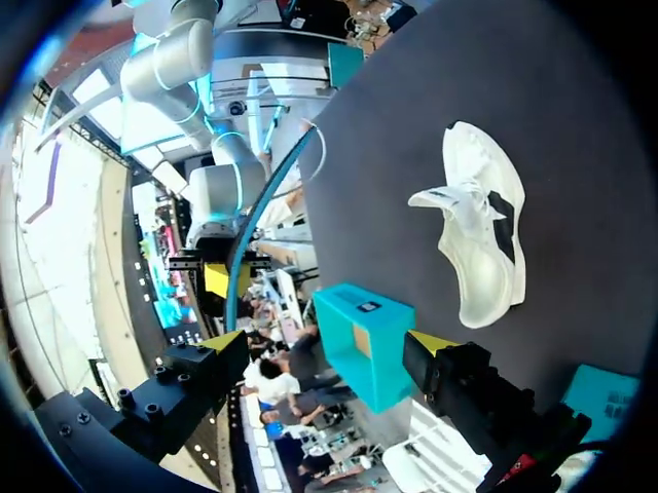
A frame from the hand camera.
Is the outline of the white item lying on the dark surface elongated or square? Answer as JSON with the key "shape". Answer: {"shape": "elongated"}
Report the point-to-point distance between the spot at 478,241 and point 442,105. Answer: 0.26 meters.
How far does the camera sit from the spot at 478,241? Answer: 0.20 meters.
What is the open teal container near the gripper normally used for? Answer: It is normally used for holding or storing things.
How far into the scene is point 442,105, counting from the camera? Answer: 0.28 meters.
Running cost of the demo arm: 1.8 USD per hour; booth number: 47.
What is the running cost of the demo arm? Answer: 1.8 USD per hour
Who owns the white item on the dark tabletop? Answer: Can't tell from the photo.
